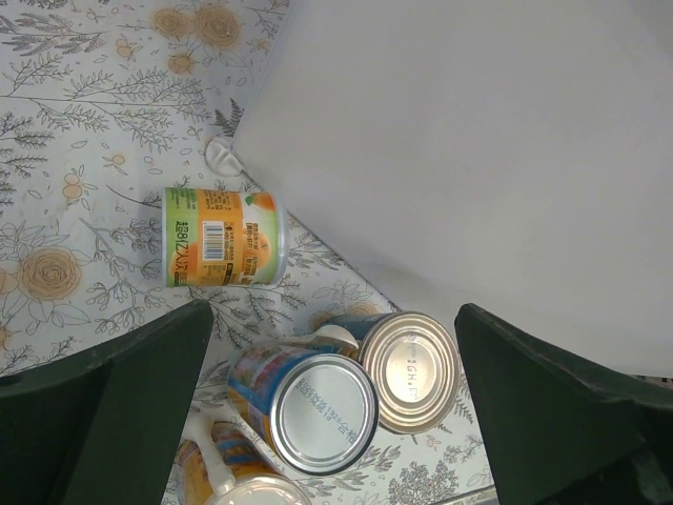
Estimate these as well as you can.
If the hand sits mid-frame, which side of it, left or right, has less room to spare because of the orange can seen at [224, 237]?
left

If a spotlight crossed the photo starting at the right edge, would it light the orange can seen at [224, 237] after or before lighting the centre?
after

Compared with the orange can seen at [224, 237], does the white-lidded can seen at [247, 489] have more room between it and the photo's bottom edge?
no

